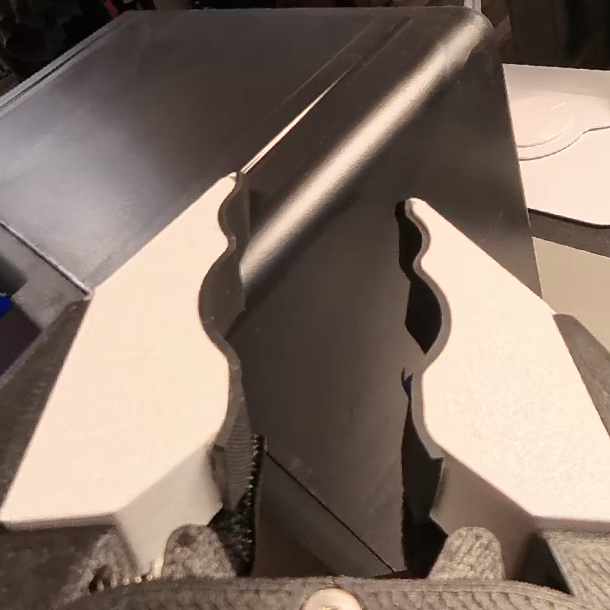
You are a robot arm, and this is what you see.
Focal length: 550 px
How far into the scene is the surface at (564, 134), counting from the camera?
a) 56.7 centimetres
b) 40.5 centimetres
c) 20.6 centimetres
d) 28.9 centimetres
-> b) 40.5 centimetres
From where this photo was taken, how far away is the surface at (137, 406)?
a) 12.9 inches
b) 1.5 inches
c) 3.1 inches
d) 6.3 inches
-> c) 3.1 inches
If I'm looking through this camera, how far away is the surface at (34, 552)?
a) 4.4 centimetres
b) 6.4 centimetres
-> b) 6.4 centimetres
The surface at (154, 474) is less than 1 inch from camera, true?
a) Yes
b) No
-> b) No
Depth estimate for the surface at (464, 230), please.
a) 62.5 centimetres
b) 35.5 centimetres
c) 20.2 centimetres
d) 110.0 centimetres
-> c) 20.2 centimetres
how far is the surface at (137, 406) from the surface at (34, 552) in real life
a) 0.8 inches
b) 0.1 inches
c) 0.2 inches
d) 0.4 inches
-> a) 0.8 inches
